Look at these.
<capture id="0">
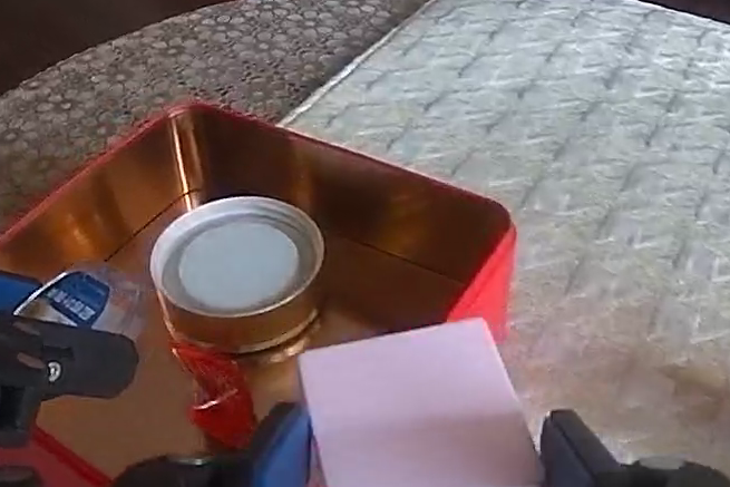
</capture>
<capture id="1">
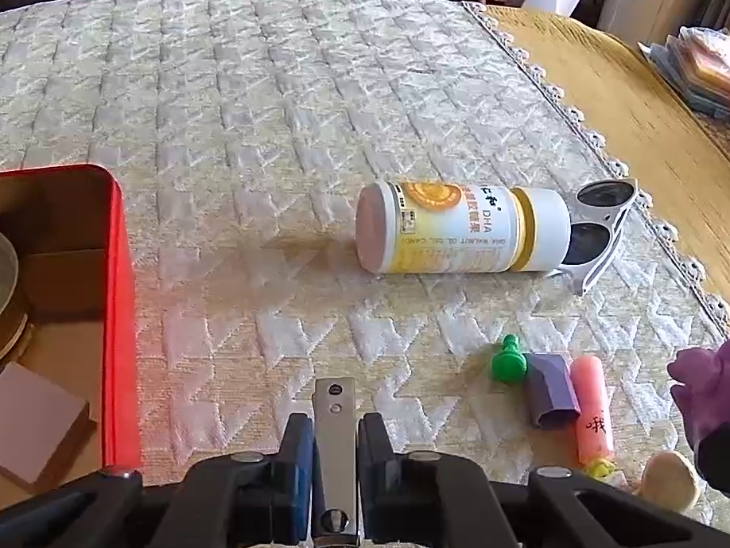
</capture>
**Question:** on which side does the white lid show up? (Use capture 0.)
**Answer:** left

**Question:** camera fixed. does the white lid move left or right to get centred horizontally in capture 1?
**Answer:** left

